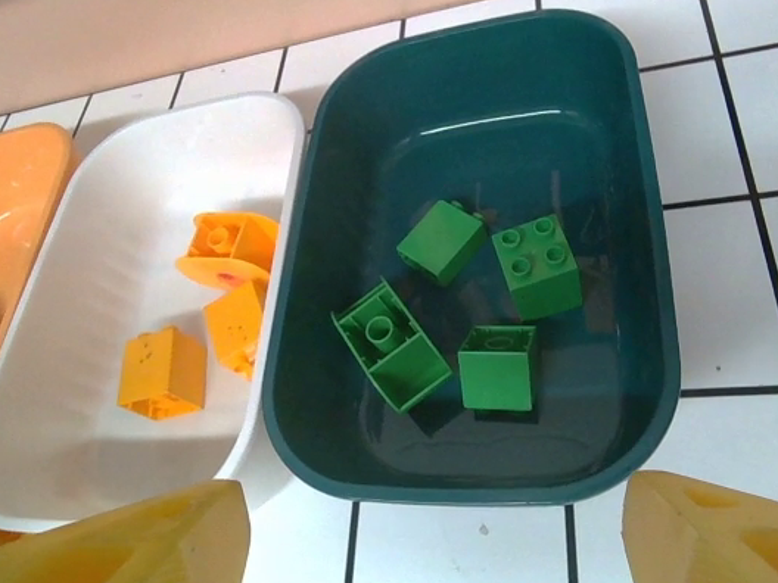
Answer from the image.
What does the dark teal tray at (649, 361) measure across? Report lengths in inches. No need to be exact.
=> 6 inches.
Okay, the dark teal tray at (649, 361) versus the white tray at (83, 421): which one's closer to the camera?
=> The dark teal tray.
